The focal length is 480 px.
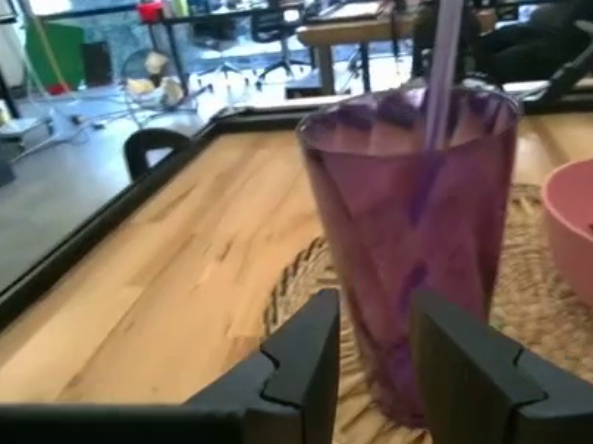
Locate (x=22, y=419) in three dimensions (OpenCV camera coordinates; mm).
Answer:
(-20, 15, 37)

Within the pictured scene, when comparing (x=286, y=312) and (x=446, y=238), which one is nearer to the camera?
(x=446, y=238)

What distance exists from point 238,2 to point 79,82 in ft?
6.058

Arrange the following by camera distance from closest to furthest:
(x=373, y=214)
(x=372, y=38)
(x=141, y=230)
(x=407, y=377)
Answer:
(x=373, y=214) < (x=407, y=377) < (x=141, y=230) < (x=372, y=38)

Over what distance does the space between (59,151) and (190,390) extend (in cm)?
434.6

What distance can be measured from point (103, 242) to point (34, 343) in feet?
0.509

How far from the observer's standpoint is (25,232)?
2788mm

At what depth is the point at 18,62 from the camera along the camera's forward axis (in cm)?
472.3

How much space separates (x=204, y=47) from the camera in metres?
4.726

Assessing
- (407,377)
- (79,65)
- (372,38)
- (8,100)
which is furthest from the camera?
(79,65)

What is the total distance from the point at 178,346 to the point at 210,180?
313 mm

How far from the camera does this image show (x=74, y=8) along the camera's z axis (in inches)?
189.70

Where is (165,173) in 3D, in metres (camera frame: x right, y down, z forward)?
(-0.175, -0.065, 0.656)

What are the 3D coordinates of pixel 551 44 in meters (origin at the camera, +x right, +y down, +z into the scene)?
(1.134, -0.791, 2.033)

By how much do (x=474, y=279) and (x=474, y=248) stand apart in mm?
17

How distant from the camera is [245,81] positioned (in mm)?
4784

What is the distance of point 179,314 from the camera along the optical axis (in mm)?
384

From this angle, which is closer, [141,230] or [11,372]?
[11,372]

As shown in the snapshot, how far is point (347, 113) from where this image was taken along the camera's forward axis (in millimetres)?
228

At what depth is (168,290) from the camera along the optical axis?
1.369 feet

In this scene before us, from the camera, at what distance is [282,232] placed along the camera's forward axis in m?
0.476

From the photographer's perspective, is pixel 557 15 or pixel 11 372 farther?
pixel 557 15

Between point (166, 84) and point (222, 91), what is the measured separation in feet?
1.771
